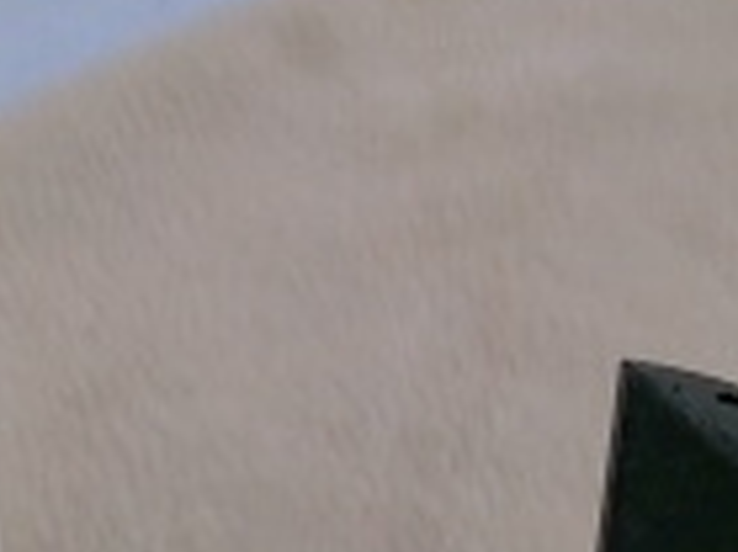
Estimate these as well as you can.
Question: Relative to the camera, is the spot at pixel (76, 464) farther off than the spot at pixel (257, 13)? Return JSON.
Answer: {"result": false}

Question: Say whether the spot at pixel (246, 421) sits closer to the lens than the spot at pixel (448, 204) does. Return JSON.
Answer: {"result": true}

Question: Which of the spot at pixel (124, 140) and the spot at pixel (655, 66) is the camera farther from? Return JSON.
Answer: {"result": "spot at pixel (655, 66)"}

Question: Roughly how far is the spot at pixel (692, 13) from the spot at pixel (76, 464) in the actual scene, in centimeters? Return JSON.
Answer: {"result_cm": 19.3}

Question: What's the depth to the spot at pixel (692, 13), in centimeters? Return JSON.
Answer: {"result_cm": 30.3}

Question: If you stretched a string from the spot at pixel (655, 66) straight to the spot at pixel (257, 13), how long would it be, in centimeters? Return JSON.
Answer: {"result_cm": 9.4}

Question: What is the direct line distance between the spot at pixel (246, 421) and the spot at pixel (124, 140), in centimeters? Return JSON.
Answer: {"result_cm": 7.2}

